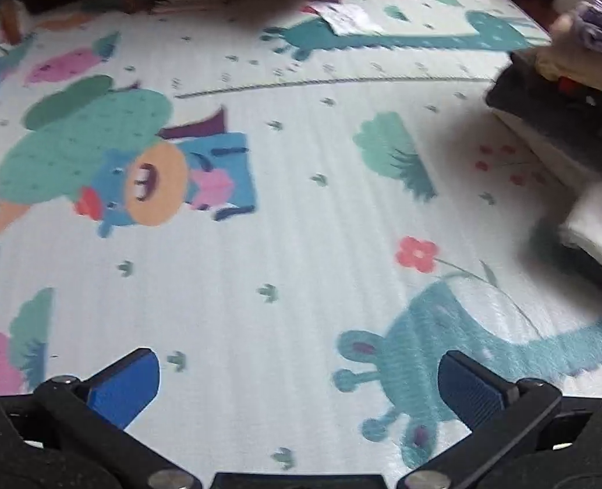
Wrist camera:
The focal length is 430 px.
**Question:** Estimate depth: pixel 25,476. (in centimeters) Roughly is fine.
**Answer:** 5 cm.

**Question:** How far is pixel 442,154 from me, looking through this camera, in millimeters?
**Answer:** I'd say 677 mm.

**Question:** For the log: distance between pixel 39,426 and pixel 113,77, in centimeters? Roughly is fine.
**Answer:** approx 90 cm

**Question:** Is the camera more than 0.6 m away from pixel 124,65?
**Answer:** yes

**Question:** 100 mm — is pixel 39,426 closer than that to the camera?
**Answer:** yes

